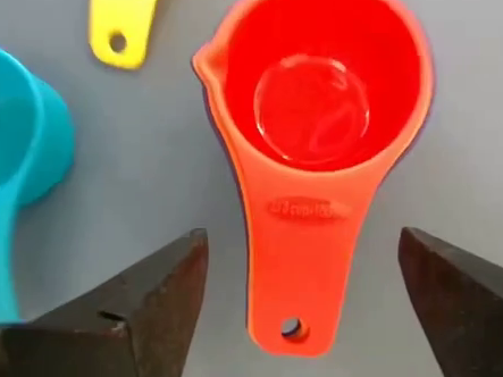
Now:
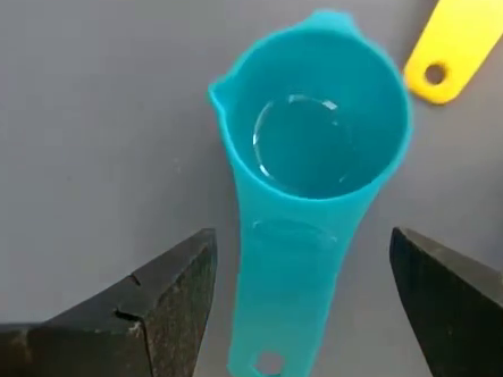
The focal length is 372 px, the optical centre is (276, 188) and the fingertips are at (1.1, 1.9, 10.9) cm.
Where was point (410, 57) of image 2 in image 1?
[91, 29]
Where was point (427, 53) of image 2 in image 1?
[103, 23]
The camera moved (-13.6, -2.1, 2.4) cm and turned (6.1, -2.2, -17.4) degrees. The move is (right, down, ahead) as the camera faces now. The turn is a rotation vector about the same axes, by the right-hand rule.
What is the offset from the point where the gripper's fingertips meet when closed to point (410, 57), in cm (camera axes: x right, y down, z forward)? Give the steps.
In image 1: (91, 29)
Lens distortion: small
With the camera's turn undone = (91, 29) rotated by (-6.1, 2.2, 17.4) degrees = (163, 33)
Shift in x = 163 - 410 = -247 px
Pixels from centre = 163 - 276 = -113 px
Depth = (focal length · move right - pixels from centre · move ahead) / shift = (372 · (-13.6) - (-113) · 2.4) / (-247) = (-5059.2 - (-271.2)) / (-247) = -4788 / (-247) = 19.4 cm
Right of the camera = (x - centre x) · depth / focal length = (410 - 276) · 19.4 / 372 = 7.0 cm
Down from the camera = (y - centre y) · depth / focal length = (57 - 188) · 19.4 / 372 = -6.8 cm
From the fingertips = (right, down, depth) - fingertips = (7.0, -6.8, 19.4) - (1.1, 1.9, 10.9) = (5.9, -8.7, 8.5) cm
Would the fingertips close on that exact spot? no
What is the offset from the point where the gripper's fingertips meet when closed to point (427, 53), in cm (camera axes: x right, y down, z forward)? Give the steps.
In image 1: (103, 23)
Lens distortion: small
With the camera's turn undone = (103, 23) rotated by (-6.1, 2.2, 17.4) degrees = (175, 31)
Shift in x = 175 - 427 = -252 px
Pixels from centre = 175 - 276 = -101 px
Depth = (focal length · move right - pixels from centre · move ahead) / shift = (372 · (-13.6) - (-101) · 2.4) / (-252) = (-5059.2 - (-242.4)) / (-252) = -4816.8 / (-252) = 19.1 cm
Right of the camera = (x - centre x) · depth / focal length = (427 - 276) · 19.1 / 372 = 7.8 cm
Down from the camera = (y - centre y) · depth / focal length = (53 - 188) · 19.1 / 372 = -6.9 cm
From the fingertips = (right, down, depth) - fingertips = (7.8, -6.9, 19.1) - (1.1, 1.9, 10.9) = (6.7, -8.8, 8.2) cm
Would the fingertips close on that exact spot? no
